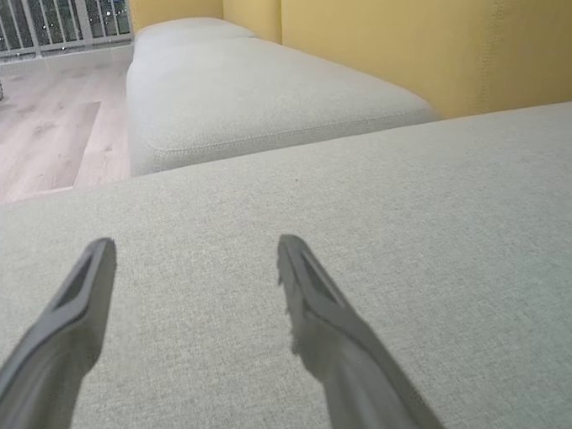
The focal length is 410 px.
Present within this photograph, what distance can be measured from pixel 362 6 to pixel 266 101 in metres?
0.484

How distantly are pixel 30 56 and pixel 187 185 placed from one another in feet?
13.552

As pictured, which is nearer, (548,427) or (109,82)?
(548,427)

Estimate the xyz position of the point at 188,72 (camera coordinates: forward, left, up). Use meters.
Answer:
(1.004, 0.243, 0.358)

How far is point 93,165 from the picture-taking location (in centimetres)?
146.6

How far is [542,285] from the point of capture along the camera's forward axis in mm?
307

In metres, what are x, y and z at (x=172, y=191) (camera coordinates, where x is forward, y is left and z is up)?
(0.429, 0.120, 0.024)

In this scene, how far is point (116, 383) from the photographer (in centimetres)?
23.1

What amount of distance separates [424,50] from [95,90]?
2303mm

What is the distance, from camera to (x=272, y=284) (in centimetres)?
29.9

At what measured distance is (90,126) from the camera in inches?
73.96

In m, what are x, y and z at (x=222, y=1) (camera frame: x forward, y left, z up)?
(2.670, 0.410, 1.435)

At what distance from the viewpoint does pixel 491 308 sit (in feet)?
0.949

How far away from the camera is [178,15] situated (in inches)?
105.50

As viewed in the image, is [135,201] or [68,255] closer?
[68,255]

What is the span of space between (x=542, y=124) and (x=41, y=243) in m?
0.577

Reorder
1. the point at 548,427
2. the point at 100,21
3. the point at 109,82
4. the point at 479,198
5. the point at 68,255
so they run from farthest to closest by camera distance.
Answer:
the point at 100,21, the point at 109,82, the point at 479,198, the point at 68,255, the point at 548,427

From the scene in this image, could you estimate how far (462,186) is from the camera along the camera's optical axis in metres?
0.410

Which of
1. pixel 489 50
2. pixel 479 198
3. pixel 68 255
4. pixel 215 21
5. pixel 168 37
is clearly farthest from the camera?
pixel 215 21

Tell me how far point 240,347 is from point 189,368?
0.033 m

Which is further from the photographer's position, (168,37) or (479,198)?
(168,37)

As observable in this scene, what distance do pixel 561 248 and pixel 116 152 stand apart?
152.7cm

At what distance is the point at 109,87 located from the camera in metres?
2.581
